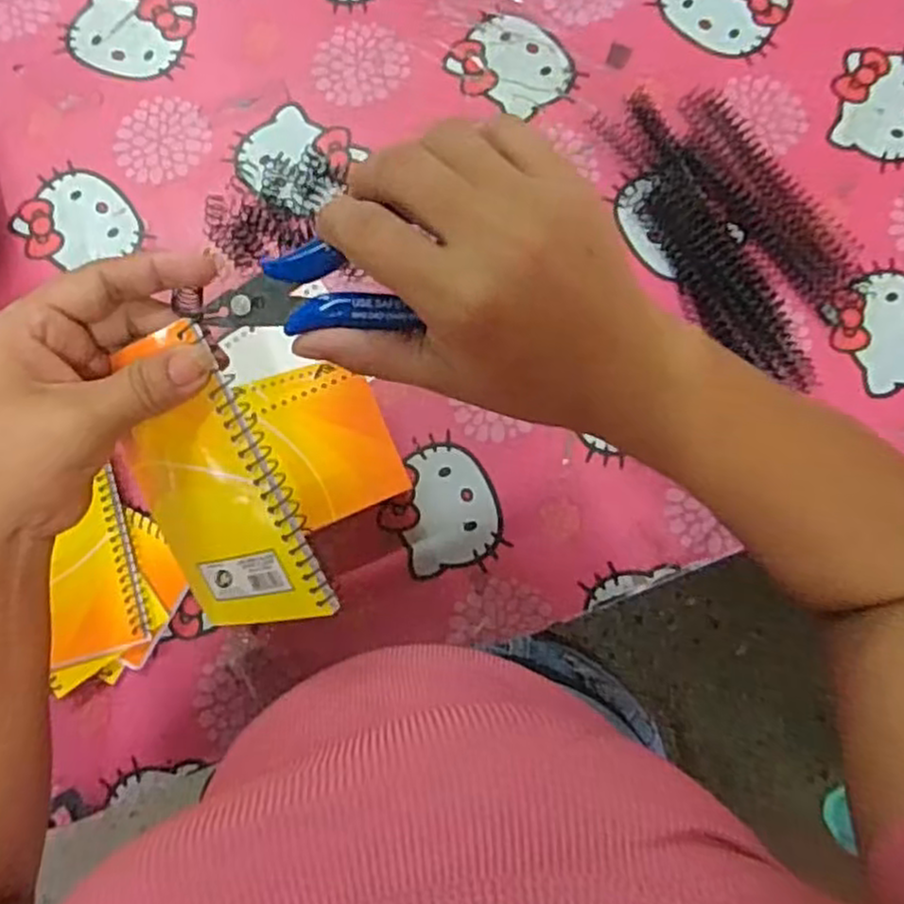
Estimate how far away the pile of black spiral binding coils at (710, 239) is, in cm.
48.7
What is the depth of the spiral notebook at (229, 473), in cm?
31.1
